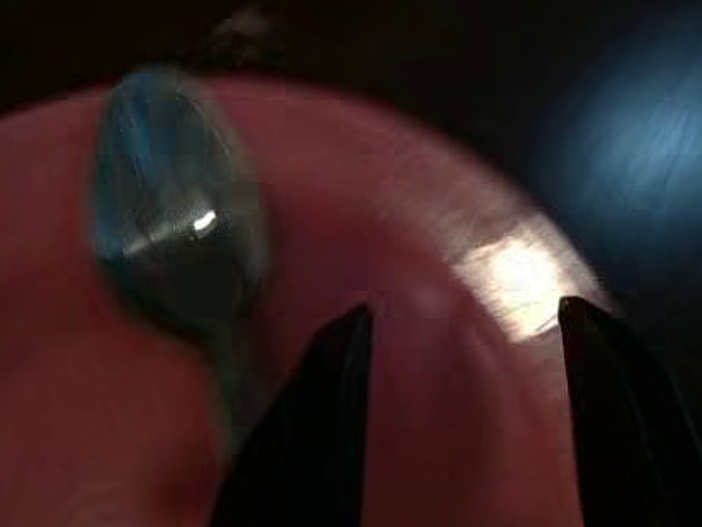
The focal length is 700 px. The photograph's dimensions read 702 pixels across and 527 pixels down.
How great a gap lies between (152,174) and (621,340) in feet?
0.351

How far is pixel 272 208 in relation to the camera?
6.72 inches

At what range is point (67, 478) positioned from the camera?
0.513 ft

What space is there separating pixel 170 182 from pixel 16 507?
7.4cm

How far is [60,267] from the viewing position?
163mm

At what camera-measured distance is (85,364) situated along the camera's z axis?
0.163 m

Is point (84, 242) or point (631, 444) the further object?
point (84, 242)

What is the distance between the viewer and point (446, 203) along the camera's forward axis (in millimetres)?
173

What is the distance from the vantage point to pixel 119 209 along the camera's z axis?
15.5 cm

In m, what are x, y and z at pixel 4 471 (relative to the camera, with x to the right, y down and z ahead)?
(-0.072, 0.044, 0.156)

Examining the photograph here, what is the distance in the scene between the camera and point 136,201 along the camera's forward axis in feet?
0.508

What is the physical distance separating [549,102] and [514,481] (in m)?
0.113

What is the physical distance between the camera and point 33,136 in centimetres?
16.4

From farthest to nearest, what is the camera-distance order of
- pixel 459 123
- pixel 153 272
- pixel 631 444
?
pixel 459 123, pixel 153 272, pixel 631 444

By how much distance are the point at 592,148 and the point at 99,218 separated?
13.9cm

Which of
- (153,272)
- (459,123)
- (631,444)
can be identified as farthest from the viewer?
(459,123)

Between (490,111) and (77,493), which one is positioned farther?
(490,111)

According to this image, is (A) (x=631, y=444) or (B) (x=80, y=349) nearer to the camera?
(A) (x=631, y=444)

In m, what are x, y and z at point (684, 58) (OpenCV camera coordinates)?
(0.112, -0.069, 0.227)

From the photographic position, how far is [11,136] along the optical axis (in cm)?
16.3

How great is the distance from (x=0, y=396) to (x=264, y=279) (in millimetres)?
61

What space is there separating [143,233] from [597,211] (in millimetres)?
125

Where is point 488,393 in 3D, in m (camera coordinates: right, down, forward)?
(0.033, 0.031, 0.166)
